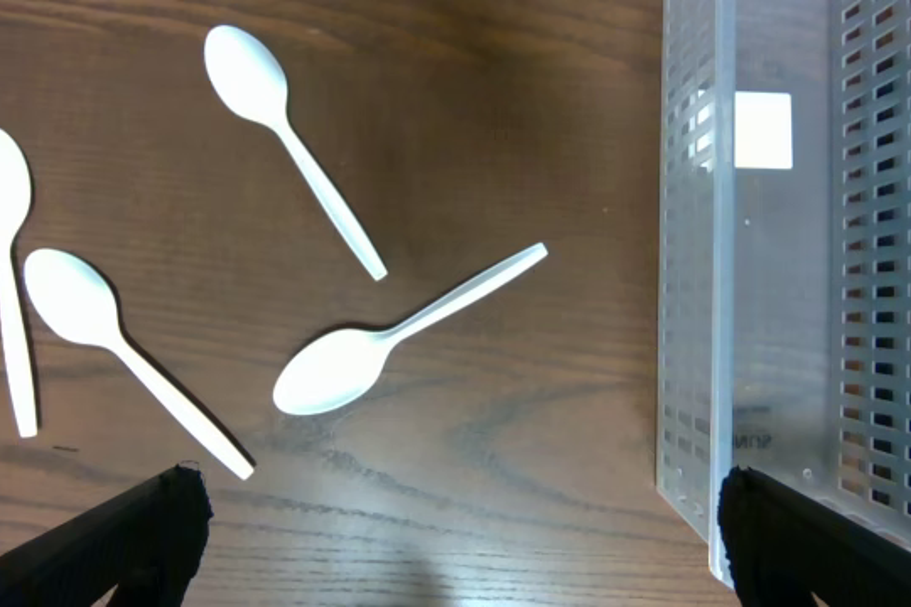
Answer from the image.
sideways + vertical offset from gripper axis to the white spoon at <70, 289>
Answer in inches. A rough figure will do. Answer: To line the gripper up with the white spoon at <70, 289> in its own frame, it should move 8 inches left and 2 inches down.
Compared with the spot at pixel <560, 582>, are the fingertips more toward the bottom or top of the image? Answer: The fingertips are closer to the top edge than the spot at pixel <560, 582>.
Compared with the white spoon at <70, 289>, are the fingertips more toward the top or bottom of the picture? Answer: The fingertips are closer to the bottom edge than the white spoon at <70, 289>.
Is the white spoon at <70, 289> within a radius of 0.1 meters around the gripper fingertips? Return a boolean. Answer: false
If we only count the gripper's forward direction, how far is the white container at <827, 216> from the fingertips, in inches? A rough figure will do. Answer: 10 inches forward.
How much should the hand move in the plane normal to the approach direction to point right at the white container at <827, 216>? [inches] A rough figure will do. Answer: It's 9 inches right and 1 inch down in the gripper's frame.
